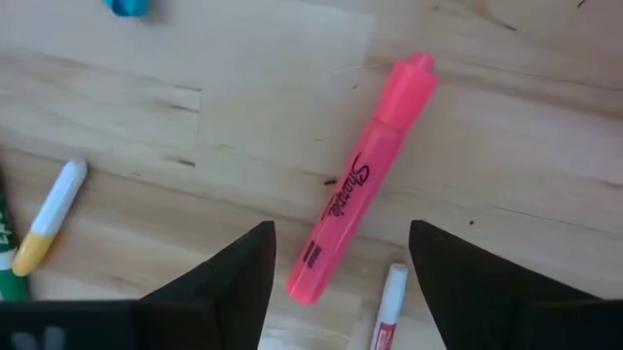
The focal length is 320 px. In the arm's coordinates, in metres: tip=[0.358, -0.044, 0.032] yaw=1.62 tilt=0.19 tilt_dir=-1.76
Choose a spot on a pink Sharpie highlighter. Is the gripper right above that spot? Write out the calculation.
Pink Sharpie highlighter: at (362, 180)
Spot straight below the gripper: (349, 200)
Gap right in the image ≈ 0.004 m
Gap up in the image ≈ 0.009 m
Image right, in the arm's axes = (cos(yaw), sin(yaw)) = (cos(1.62), sin(1.62)) = (-0.049, 0.999)
Image up, in the arm's axes = (-sin(yaw), cos(yaw)) = (-0.999, -0.049)
Move = gap right × image right + gap up × image up = 0.004 × (-0.049, 0.999) + 0.009 × (-0.999, -0.049) = (-0.009, 0.004) m
Goal = tip + move = (0.358, -0.044) + (-0.009, 0.004) = (0.349, -0.040) m
Distance to move = √((-0.009)² + 0.004²) = 0.010 m
Lined up (within 0.02 m)? 0.010 < 0.02, so yes
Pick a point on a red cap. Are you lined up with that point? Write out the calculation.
Red cap: at (386, 310)
Spot straight below the gripper: (349, 200)
Gap right in the image ≈ 0.020 m
Gap up in the image ≈ -0.061 m
Image right, in the arm's axes = (cos(yaw), sin(yaw)) = (cos(1.62), sin(1.62)) = (-0.049, 0.999)
Image up, in the arm's axes = (-sin(yaw), cos(yaw)) = (-0.999, -0.049)
Move = gap right × image right + gap up × image up = 0.020 × (-0.049, 0.999) + (-0.061) × (-0.999, -0.049) = (0.060, 0.023) m
Goal = tip + move = (0.358, -0.044) + (0.060, 0.023) = (0.418, -0.021) m
Distance to move = √(0.060² + 0.023²) = 0.064 m
Lined up (within 0.02 m)? 0.064 ≥ 0.02, so no
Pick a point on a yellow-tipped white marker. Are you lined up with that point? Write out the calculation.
Yellow-tipped white marker: at (51, 216)
Spot straight below the gripper: (349, 200)
Gap right in the image ≈ -0.163 m
Gap up in the image ≈ -0.024 m
Image right, in the arm's axes = (cos(yaw), sin(yaw)) = (cos(1.62), sin(1.62)) = (-0.049, 0.999)
Image up, in the arm's axes = (-sin(yaw), cos(yaw)) = (-0.999, -0.049)
Move = gap right × image right + gap up × image up = -0.163 × (-0.049, 0.999) + (-0.024) × (-0.999, -0.049) = (0.032, -0.162) m
Goal = tip + move = (0.358, -0.044) + (0.032, -0.162) = (0.390, -0.206) m
Distance to move = √(0.032² + (-0.162)²) = 0.165 m
Lined up (within 0.02 m)? 0.165 ≥ 0.02, so no
